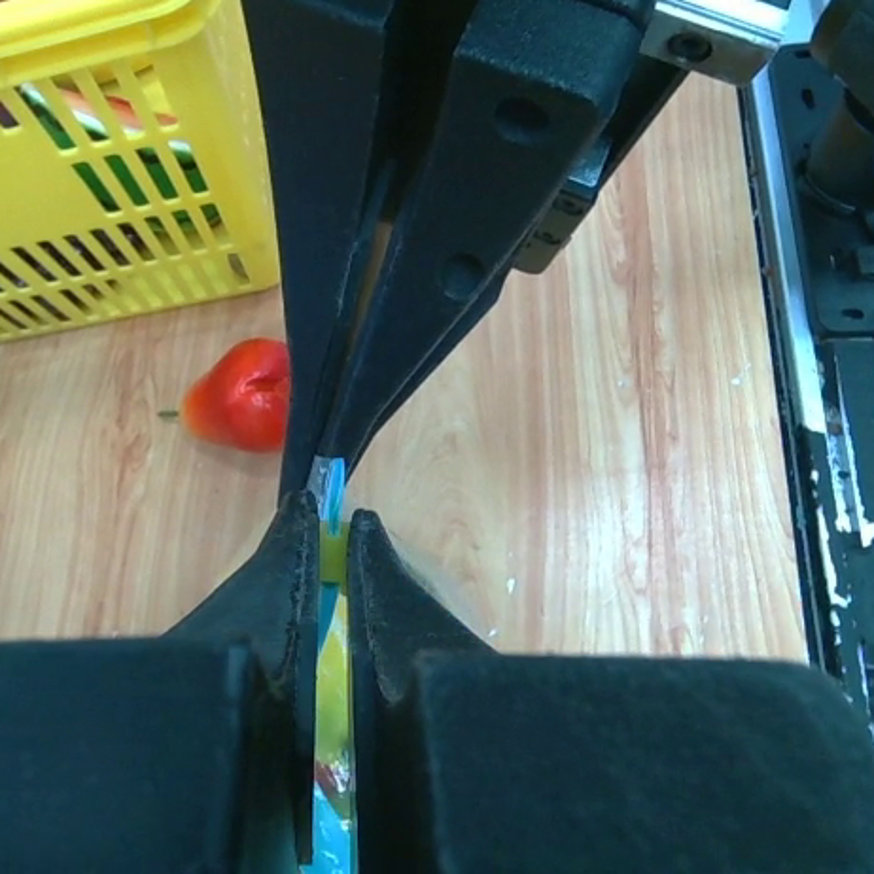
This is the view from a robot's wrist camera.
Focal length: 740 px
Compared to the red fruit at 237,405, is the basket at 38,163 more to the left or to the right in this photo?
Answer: Left.
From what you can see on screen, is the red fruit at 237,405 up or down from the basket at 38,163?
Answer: Down.
